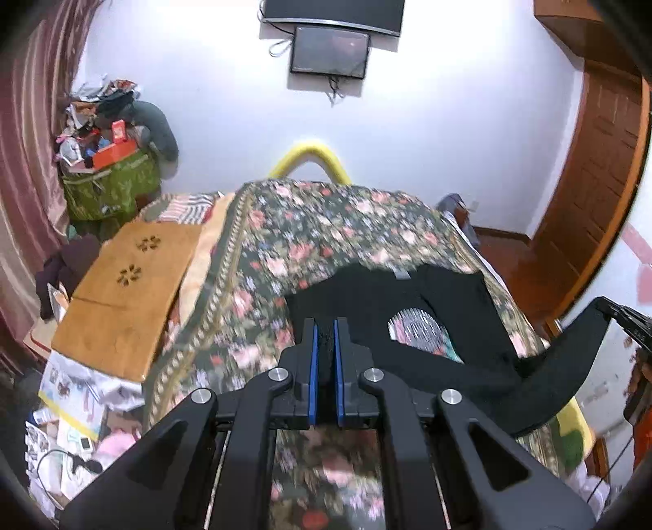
whether the small black garment located at <461, 302> is farther from the viewer than the spot at pixel <299, 136>
Write 1 for yes and 0 for no.
0

whether the spot at pixel <492, 104> is farther from the viewer than the tan board located at <122, 294>
Write 1 for yes and 0 for no.
1

whether the floral bedspread located at <326, 228> is farther from the viewer than the spot at pixel <290, 467>
Write 1 for yes and 0 for no.
1

whether the spot at pixel <526, 310> is farther from the viewer than the spot at pixel <475, 261>
Write 1 for yes and 0 for no.
1

whether the spot at pixel <346, 109> is farther from the viewer than the spot at pixel <329, 458>
Write 1 for yes and 0 for no.
1

I'd like to know the distance between the spot at pixel <475, 261> and the floral bedspread located at <326, 228>.
0.447 m

